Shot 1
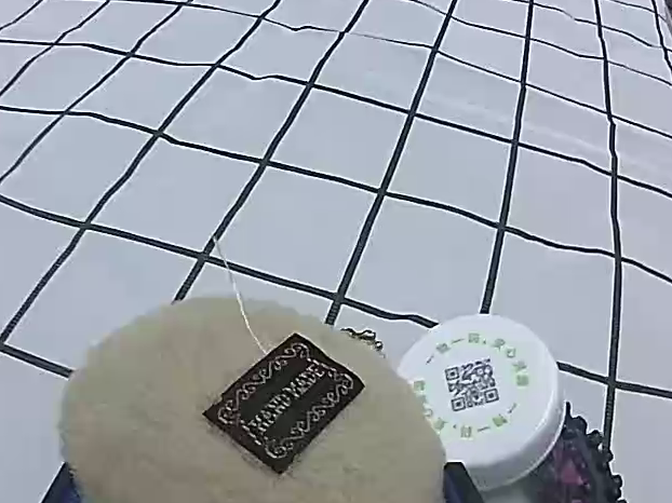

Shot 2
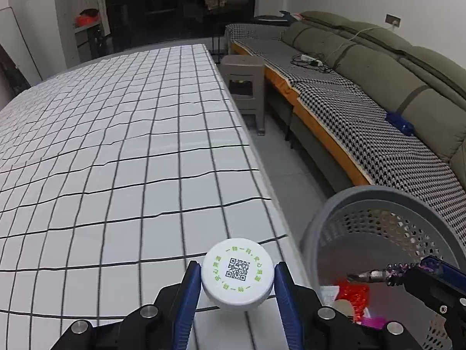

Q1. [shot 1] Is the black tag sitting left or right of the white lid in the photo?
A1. left

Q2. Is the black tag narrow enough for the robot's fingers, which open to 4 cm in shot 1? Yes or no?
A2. Yes

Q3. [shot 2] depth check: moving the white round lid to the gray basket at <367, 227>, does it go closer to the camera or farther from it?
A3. farther

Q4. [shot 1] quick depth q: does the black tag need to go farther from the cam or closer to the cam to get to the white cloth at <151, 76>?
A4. farther

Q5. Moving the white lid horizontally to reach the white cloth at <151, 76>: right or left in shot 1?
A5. left

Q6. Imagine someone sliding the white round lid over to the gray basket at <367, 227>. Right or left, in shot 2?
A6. right

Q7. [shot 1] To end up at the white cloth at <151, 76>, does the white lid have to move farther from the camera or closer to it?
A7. farther

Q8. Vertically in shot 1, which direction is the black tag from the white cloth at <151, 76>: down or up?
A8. down

